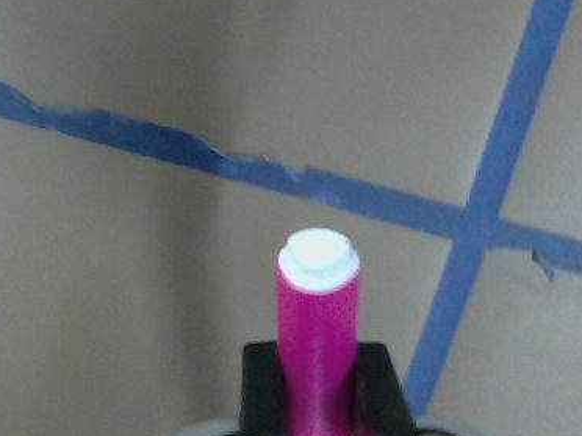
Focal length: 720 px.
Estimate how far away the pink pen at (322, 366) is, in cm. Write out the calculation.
True size ≈ 1.5 cm
Endpoints: (280, 366), (354, 366)
Size in the image = 354 − 280 = 74 px
Depth = focal length × true size / size in the image = 720 × 1.5 / 74 = 14.6 cm
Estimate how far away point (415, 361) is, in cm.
22.0
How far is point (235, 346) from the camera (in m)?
0.222
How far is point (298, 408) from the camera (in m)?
0.149
